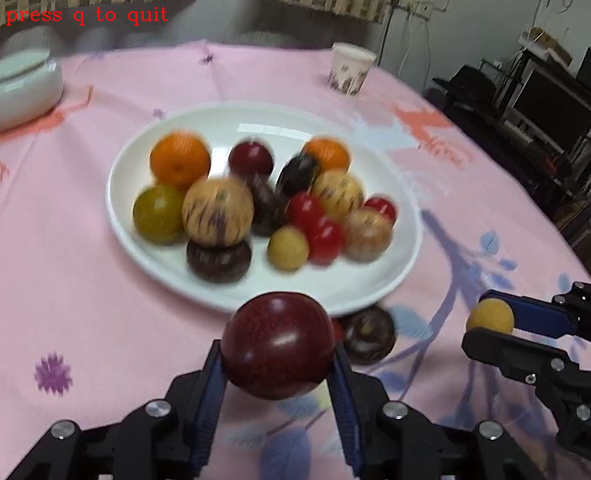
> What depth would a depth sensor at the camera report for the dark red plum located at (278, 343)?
9.6 cm.
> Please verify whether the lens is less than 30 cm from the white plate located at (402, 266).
Yes.
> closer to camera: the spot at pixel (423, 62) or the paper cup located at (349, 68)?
The paper cup located at (349, 68).
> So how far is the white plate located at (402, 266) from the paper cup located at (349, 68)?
37.7 cm.
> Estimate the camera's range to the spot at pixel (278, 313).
10.0 cm.
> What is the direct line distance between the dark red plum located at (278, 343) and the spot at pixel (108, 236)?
18.2 cm.
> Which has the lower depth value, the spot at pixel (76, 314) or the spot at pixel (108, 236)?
The spot at pixel (76, 314).
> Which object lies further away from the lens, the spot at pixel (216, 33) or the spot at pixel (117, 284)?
The spot at pixel (216, 33).
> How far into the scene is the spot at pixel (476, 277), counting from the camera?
28.2 cm.
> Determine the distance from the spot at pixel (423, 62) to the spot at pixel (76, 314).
151.7 cm.
